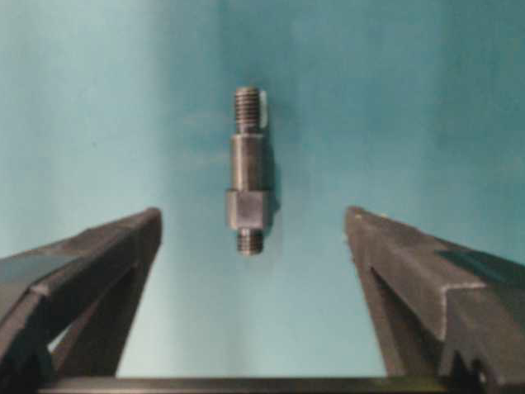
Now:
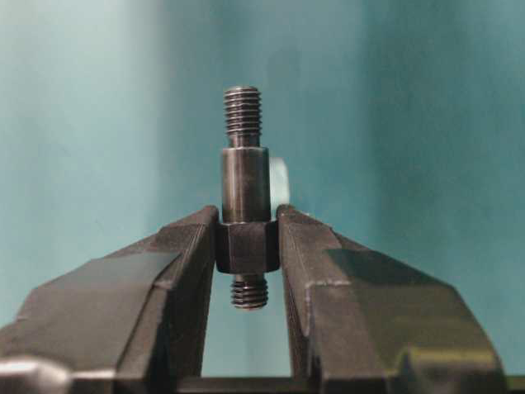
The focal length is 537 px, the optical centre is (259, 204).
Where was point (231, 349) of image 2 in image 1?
[212, 247]
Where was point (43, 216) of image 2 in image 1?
[36, 123]
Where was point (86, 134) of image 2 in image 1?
[74, 44]
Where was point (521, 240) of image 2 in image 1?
[471, 158]
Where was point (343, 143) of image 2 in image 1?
[320, 63]
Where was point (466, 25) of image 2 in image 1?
out of view
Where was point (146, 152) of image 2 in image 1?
[133, 65]
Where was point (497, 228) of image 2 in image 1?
[451, 147]
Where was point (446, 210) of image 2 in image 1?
[408, 129]
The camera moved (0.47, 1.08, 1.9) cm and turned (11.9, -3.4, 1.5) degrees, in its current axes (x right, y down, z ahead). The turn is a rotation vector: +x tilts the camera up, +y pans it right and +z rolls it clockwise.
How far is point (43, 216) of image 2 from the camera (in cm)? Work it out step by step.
Same point in image 1: (36, 123)
Lens distortion: small
Without the rotation = (36, 123) rotated by (-11.9, 3.4, -1.5) degrees = (74, 241)
Parallax in x = 74 - 43 = 31 px
Pixels from centre = 74 - 259 = -185 px
Depth = (focal length * move right - pixels from centre * move ahead) / parallax = (537 * 0.47 - (-185) * 1.9) / 31 = (252.39 - (-351.5)) / 31 = 603.89 / 31 = 19.5 cm
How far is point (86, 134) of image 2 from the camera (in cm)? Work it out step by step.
Same point in image 1: (74, 44)
Lens distortion: small
Without the rotation = (74, 44) rotated by (-11.9, 3.4, -1.5) degrees = (113, 166)
Parallax in y = 166 - 134 = 32 px
Pixels from centre = 166 - 204 = -38 px
Depth = (focal length * move down - pixels from centre * move ahead) / parallax = (537 * 1.08 - (-38) * 1.9) / 32 = (579.96 - (-72.2)) / 32 = 652.16 / 32 = 20.4 cm
